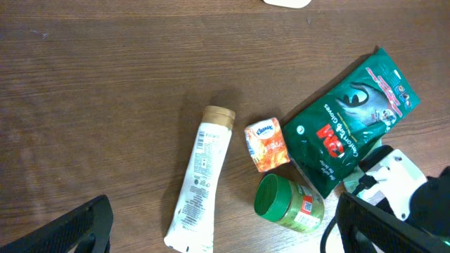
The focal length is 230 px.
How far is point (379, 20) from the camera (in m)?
0.472
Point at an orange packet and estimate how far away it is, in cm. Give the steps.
Pixel: (266, 145)
Edge pixels: (258, 122), (274, 167)
Size in pixels = √((274 - 258)² + (167 - 122)²) = 48 px
True size ≈ 7.4 cm
Distance from the camera = focal length × true size / size in pixels = 230 × 7.4 / 48 = 35.5 cm
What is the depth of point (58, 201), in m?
0.304
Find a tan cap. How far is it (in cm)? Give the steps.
Pixel: (218, 115)
Edge pixels: (203, 112), (234, 120)
Size in pixels = √((234 - 203)² + (120 - 112)²) = 32 px
True size ≈ 4.6 cm
Distance from the camera = focal length × true size / size in pixels = 230 × 4.6 / 32 = 33.1 cm
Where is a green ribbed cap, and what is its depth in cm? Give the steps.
Pixel: (274, 193)
Edge pixels: (266, 218), (280, 176)
Size in pixels = √((280 - 266)² + (218 - 176)²) = 44 px
True size ≈ 6.2 cm
Distance from the camera = focal length × true size / size in pixels = 230 × 6.2 / 44 = 32.4 cm
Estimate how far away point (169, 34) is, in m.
0.361
